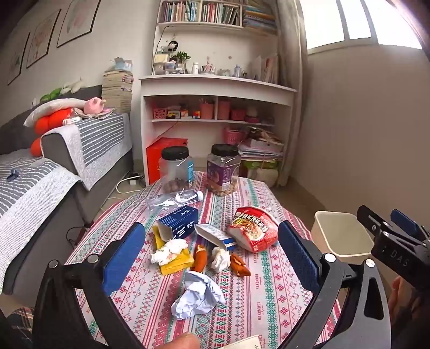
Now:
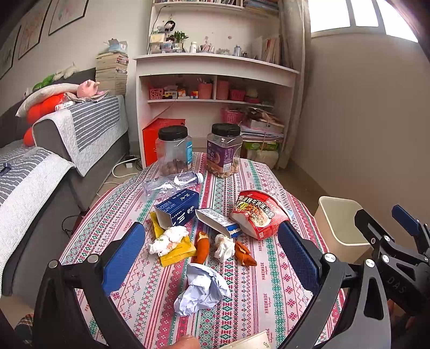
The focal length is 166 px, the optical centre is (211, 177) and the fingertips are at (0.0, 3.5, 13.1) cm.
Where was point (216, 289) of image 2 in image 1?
[210, 295]
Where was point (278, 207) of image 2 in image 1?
[272, 222]
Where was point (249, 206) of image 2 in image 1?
[244, 221]
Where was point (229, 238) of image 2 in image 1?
[225, 251]
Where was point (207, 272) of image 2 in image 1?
[202, 279]
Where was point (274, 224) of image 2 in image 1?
[268, 237]
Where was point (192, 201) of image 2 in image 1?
[191, 216]
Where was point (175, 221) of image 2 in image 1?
[175, 234]
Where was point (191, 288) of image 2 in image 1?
[187, 293]
